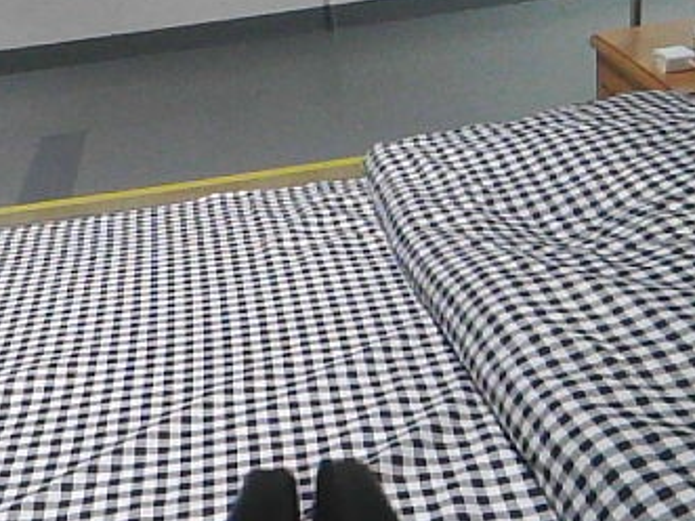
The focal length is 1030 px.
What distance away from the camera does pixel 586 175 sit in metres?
1.250

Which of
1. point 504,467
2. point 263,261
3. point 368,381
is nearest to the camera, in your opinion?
point 504,467

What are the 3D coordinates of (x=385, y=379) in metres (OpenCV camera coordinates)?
(0.036, 0.115, 0.999)

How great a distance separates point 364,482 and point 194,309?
1.089 meters

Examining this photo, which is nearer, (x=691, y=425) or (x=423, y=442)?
(x=691, y=425)

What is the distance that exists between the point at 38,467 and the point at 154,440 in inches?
4.15

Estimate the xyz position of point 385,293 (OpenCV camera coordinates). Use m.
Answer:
(0.042, 0.037, 1.164)

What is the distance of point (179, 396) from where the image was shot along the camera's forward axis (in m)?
1.014

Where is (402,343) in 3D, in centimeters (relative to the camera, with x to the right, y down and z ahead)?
(5.5, 8.5, 105.5)

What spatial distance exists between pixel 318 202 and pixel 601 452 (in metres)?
0.757

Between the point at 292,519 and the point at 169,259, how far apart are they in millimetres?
1243

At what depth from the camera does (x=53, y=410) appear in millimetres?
1013

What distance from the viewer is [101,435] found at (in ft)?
3.162

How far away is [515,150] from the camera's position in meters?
1.355

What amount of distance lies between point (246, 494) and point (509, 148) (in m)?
1.285

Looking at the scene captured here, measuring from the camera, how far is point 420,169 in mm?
1361

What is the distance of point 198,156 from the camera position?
3328 millimetres

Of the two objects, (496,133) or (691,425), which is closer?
(691,425)

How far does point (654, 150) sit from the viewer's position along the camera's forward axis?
126.4cm

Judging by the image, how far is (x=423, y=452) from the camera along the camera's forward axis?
885 millimetres

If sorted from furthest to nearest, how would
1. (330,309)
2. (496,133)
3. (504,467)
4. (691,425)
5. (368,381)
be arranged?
1. (496,133)
2. (330,309)
3. (368,381)
4. (504,467)
5. (691,425)

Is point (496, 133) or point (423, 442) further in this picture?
point (496, 133)

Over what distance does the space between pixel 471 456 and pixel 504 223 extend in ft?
1.243
